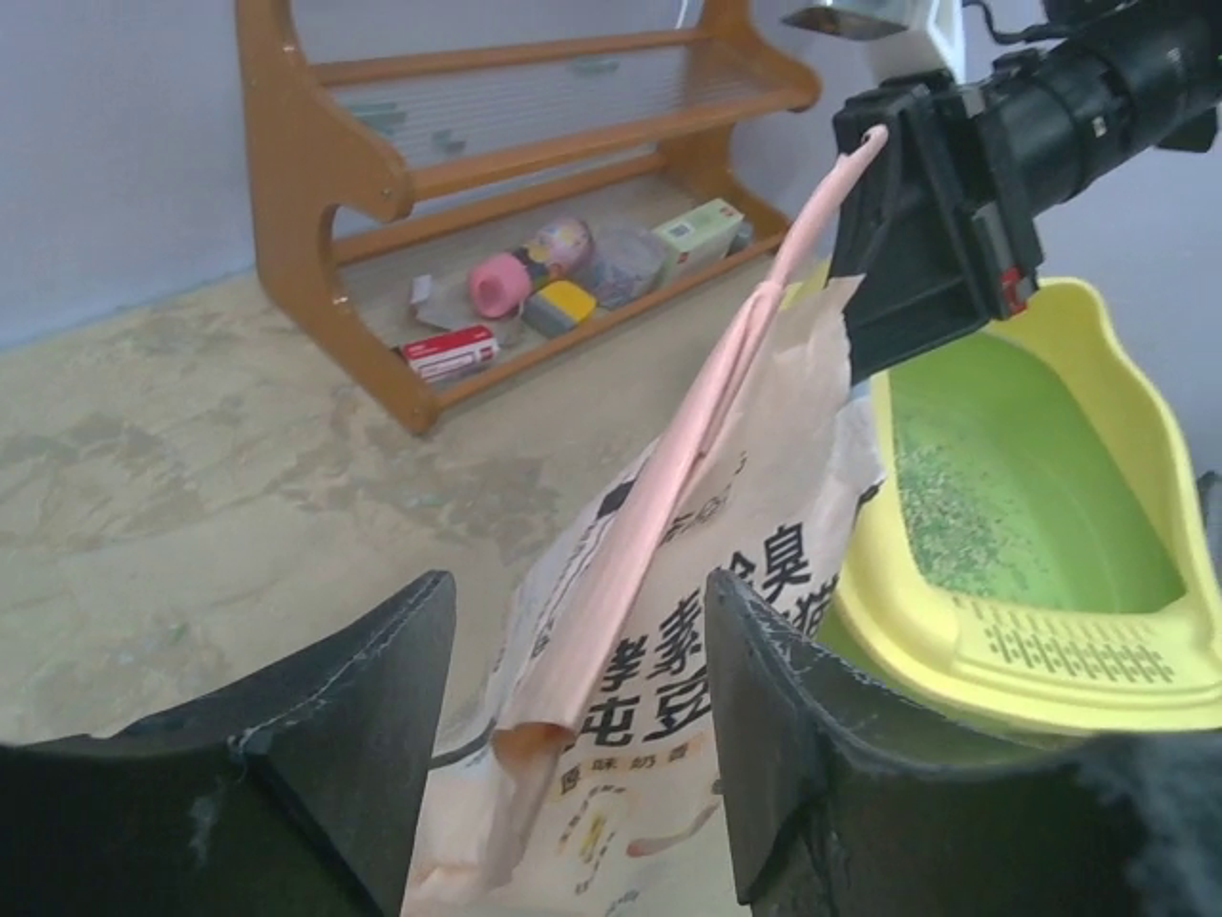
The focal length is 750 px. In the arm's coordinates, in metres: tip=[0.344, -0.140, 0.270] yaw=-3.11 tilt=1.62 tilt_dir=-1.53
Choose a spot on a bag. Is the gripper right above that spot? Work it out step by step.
Bag: pixel (579, 774)
Spot straight below the gripper: (579, 589)
Gap right in the image: about 0.021 m
Gap up in the image: about 0.003 m
Image right, in the arm's axes = (cos(yaw), sin(yaw)) = (cos(-3.11), sin(-3.11)) = (-1.000, -0.032)
Image up, in the arm's axes = (-sin(yaw), cos(yaw)) = (0.032, -1.000)
Move = gap right * image right + gap up * image up = 0.021 * (-1.000, -0.032) + 0.003 * (0.032, -1.000) = (-0.021, -0.004) m
Target = tip + move = (0.344, -0.140) + (-0.021, -0.004) = (0.323, -0.144) m
Distance to move = sqrt((-0.021)^2 + (-0.004)^2) = 0.021 m
Lined up (within 0.02 m)? 0.021 >= 0.02, so no
